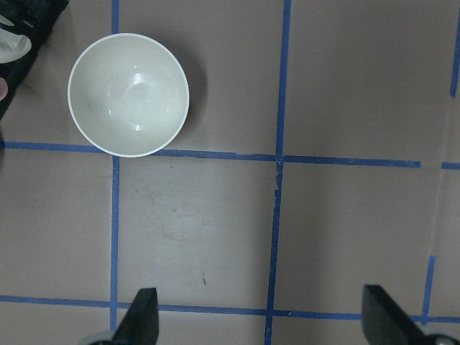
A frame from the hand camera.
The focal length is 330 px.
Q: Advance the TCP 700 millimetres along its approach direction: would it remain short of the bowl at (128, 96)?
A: No.
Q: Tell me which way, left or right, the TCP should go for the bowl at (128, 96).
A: Left.
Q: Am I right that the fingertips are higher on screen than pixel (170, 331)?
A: Yes.
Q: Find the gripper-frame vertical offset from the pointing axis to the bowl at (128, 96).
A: Up: 131 millimetres.
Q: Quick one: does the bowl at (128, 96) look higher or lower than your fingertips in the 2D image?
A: Higher.
